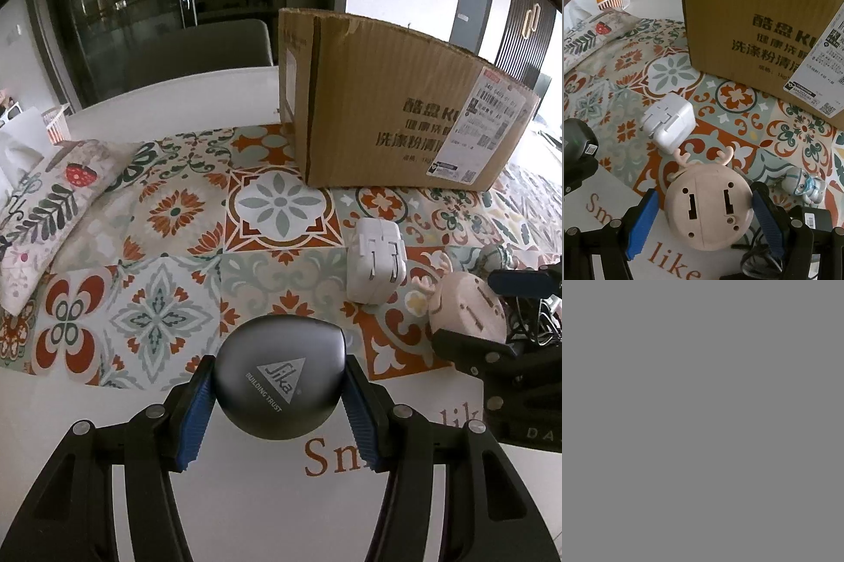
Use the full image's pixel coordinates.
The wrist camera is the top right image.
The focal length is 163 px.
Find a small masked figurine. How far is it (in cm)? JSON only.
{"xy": [806, 183], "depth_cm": 12.3}
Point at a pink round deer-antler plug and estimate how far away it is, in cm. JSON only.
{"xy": [708, 207], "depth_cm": 10.9}
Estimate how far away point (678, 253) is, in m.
0.13
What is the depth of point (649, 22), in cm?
26.4
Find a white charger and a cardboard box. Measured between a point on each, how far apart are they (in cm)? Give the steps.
White charger: pixel (672, 122), depth ≈ 12.5 cm
Cardboard box: pixel (782, 38), depth ≈ 10.5 cm
Offset across the image ≈ 12.0 cm
Depth offset = 12.5 − 10.5 = 2.0 cm
Straight-line distance = √(offset across the image² + depth offset²) = √(12.0² + 2.0²) = 12.2 cm
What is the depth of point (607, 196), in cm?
14.9
